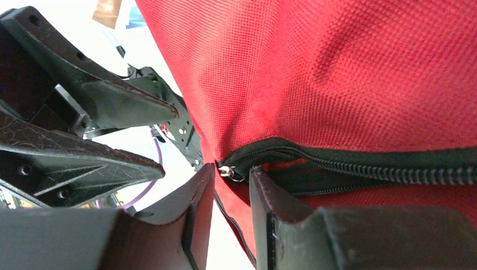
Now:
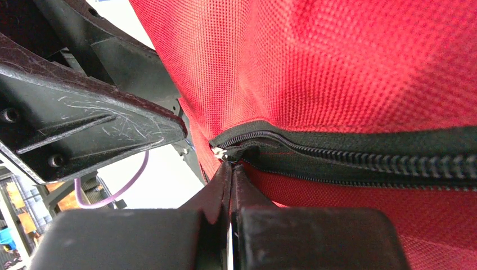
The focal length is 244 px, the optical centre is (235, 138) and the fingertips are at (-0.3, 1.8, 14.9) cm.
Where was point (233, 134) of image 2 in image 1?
[242, 153]
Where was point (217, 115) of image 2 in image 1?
[226, 137]
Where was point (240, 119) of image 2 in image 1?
[252, 138]
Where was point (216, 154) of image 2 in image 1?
[223, 173]
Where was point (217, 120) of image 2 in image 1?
[226, 142]
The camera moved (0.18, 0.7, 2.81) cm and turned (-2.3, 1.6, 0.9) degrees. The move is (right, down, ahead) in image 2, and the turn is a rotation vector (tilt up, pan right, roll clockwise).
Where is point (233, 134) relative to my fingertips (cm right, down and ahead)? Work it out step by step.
In image 1: (242, 153)
Lens distortion: small
Corrected for the turn = (242, 153) rotated by (2.3, -1.6, -0.9) degrees = (235, 143)
Shift in y = 143 - 134 = 9 px, too small to triangulate
Estimated depth: about 13.0 cm
Right of the camera = (x - centre x) * depth / focal length = (233 - 235) * 13.0 / 244 = -0.1 cm
Down from the camera = (y - centre y) * depth / focal length = (134 - 138) * 13.0 / 244 = -0.2 cm
From the fingertips = (right, down, depth) - fingertips = (-0.1, -0.2, 13.0) - (-0.3, 1.8, 14.9) = (0.2, -2.0, -1.9) cm
Would closing now pinch that exact spot? no
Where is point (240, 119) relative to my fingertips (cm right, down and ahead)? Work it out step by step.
In image 1: (252, 138)
Lens distortion: small
Corrected for the turn = (252, 138) rotated by (2.3, -1.6, -0.9) degrees = (245, 128)
Shift in y = 128 - 119 = 9 px, too small to triangulate
Estimated depth: about 12.5 cm
Right of the camera = (x - centre x) * depth / focal length = (240 - 235) * 12.5 / 244 = 0.3 cm
Down from the camera = (y - centre y) * depth / focal length = (119 - 138) * 12.5 / 244 = -1.0 cm
From the fingertips = (right, down, depth) - fingertips = (0.3, -1.0, 12.5) - (-0.3, 1.8, 14.9) = (0.6, -2.8, -2.4) cm
Would closing now pinch that exact spot? no
